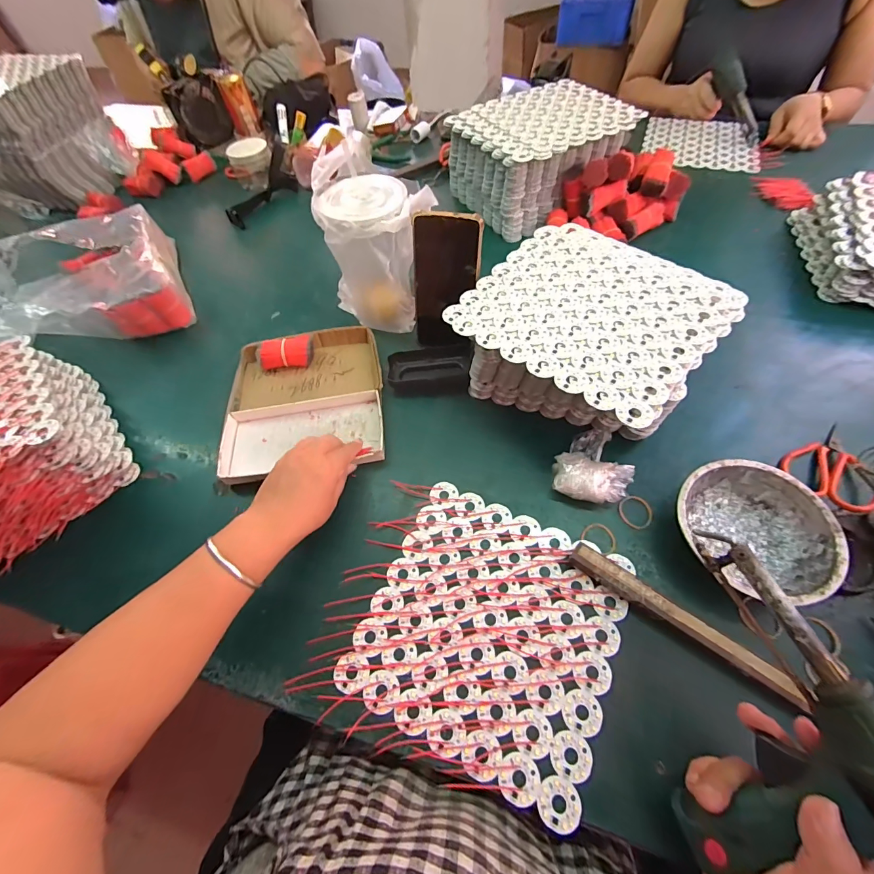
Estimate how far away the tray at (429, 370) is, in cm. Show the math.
Opposite edges: (387, 374), (470, 367)
True span ≈ 11.0 cm
Apparent span = sqrt((470 - 387)^2 + (374 - 367)^2) = 83 px
Focal length ≈ 380 px
Distance = focal length * true span / apparent span = 380 * 11.0 / 83 = 50.4 cm
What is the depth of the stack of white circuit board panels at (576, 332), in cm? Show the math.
Opposite edges: (449, 305), (685, 395)
True span ≈ 29.9 cm
Apparent span = sqrt((685 - 449)^2 + (395 - 305)^2) = 253 px
Distance = focal length * true span / apparent span = 380 * 29.9 / 253 = 44.9 cm
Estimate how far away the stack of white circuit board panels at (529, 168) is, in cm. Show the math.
Opposite edges: (461, 205), (585, 85)
True span ≈ 30.9 cm
Apparent span = sqrt((585 - 461)^2 + (205 - 85)^2) = 173 px
Distance = focal length * true span / apparent span = 380 * 30.9 / 173 = 67.9 cm
